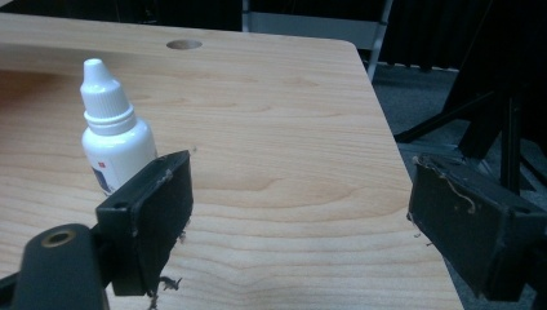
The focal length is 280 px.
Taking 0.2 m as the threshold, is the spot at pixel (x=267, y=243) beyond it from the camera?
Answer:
No
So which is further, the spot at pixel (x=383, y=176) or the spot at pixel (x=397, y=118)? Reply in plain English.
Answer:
Comparing the spot at pixel (x=397, y=118) and the spot at pixel (x=383, y=176), the more distant object is the spot at pixel (x=397, y=118).
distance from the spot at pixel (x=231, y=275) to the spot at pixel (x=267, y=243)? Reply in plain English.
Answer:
Measured point to point, the spot at pixel (x=231, y=275) and the spot at pixel (x=267, y=243) are 0.025 m apart.
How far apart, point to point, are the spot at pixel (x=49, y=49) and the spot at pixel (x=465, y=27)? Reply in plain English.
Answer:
The vector from the spot at pixel (x=49, y=49) to the spot at pixel (x=465, y=27) has a length of 1.896 m.
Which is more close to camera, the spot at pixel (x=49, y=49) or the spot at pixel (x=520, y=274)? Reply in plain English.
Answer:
In the depth comparison of the spot at pixel (x=49, y=49) and the spot at pixel (x=520, y=274), the closer one is the spot at pixel (x=520, y=274).
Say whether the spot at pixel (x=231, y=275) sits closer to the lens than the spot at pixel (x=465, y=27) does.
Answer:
Yes
